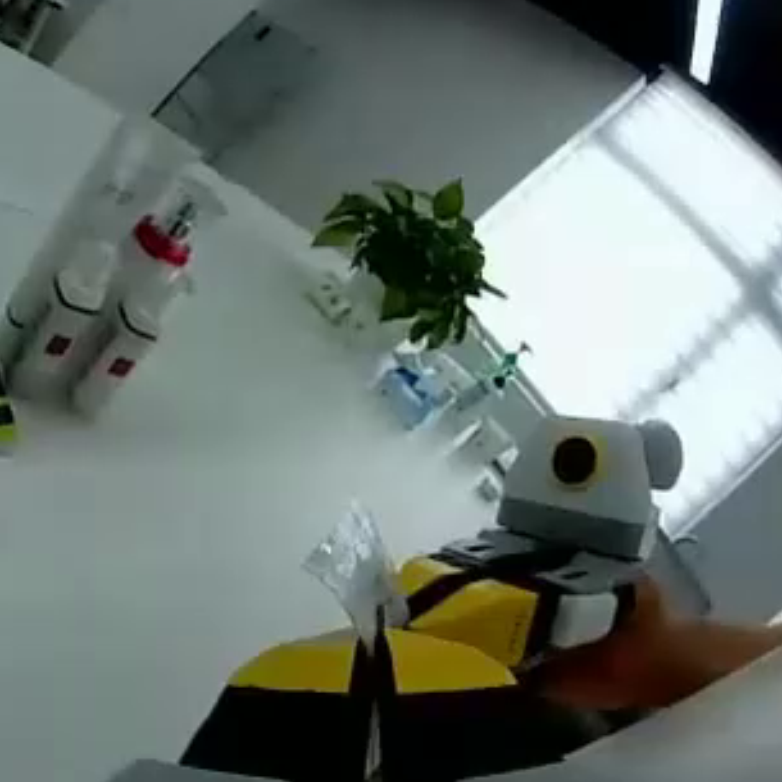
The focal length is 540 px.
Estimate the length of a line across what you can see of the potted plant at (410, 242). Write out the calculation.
True span ≈ 32.6 cm
Opposite edges: (373, 196), (469, 316)
Apparent span = √((469 − 373)² + (316 − 196)²) = 154 px
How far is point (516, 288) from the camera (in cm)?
246.9
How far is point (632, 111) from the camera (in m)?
2.299
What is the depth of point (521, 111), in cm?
245.8
